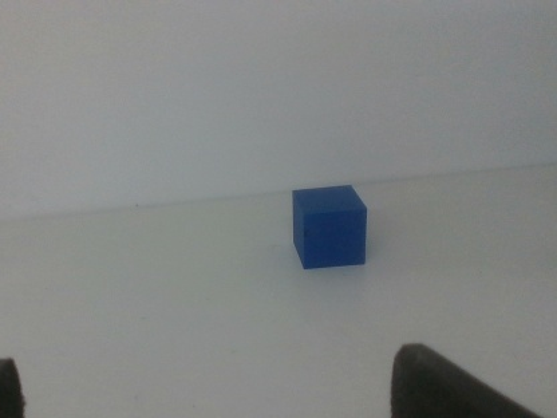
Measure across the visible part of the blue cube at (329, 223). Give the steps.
Real size ~ 6.6 cm
Opposite edges: (327, 188), (333, 266)
Apparent size = sqrt((333 - 327)**2 + (266 - 188)**2) = 78 px
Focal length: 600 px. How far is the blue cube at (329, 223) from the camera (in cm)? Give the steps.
Depth = focal length * real size / apparent size = 600 * 6.6 / 78 = 50.8 cm
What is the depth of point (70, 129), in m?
0.599
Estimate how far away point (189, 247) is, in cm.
55.3
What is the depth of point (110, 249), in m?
0.562
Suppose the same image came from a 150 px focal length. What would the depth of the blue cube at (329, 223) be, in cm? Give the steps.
Depth = focal length * real size / apparent size = 150 * 6.6 / 78 = 12.7 cm
